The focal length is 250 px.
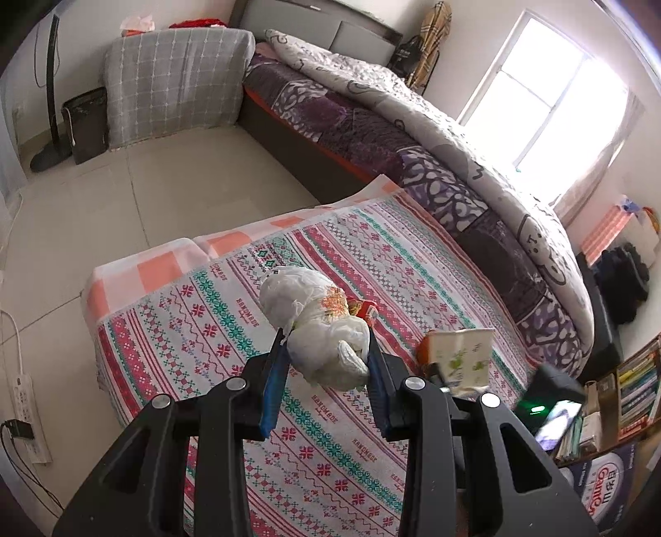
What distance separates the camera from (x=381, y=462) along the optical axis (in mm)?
232

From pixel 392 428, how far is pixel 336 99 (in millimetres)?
918

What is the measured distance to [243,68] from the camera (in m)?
0.825

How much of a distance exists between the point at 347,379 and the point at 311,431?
0.621ft

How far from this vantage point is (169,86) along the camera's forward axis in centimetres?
68.3

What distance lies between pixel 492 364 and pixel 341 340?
0.422 m

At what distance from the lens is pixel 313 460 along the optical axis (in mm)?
216

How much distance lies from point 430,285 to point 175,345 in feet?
1.299

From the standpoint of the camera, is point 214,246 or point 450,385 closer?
point 450,385

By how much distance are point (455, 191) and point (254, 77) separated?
96.2 cm

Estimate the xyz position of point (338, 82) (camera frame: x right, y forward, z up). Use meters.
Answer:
(0.050, 0.758, 0.717)

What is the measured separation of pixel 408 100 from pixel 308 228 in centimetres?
147.3

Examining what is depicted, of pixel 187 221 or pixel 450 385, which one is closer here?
pixel 450 385

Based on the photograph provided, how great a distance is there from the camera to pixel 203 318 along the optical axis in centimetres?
26.5

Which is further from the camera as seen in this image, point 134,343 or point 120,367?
point 134,343

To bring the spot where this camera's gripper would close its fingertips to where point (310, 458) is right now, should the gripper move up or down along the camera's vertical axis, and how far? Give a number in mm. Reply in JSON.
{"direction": "down", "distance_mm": 159}

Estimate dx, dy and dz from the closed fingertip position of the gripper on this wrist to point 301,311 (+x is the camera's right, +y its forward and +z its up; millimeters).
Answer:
(-11, -15, 18)

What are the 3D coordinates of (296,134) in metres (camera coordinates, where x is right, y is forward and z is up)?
(-0.106, 0.823, 0.505)

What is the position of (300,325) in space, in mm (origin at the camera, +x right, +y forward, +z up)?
(-11, 109, -23)

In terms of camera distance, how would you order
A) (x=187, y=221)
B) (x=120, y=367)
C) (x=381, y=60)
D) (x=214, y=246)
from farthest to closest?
(x=381, y=60)
(x=187, y=221)
(x=214, y=246)
(x=120, y=367)

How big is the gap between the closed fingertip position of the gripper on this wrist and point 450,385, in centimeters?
18.7

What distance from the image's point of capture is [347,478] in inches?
8.30

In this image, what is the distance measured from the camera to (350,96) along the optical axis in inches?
29.14

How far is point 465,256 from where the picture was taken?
1.750 feet

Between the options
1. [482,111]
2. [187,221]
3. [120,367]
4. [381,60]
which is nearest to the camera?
[120,367]

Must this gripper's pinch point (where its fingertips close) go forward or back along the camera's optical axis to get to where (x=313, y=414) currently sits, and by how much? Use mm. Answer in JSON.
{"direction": "forward", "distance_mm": 117}

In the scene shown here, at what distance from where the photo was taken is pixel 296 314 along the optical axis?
115mm
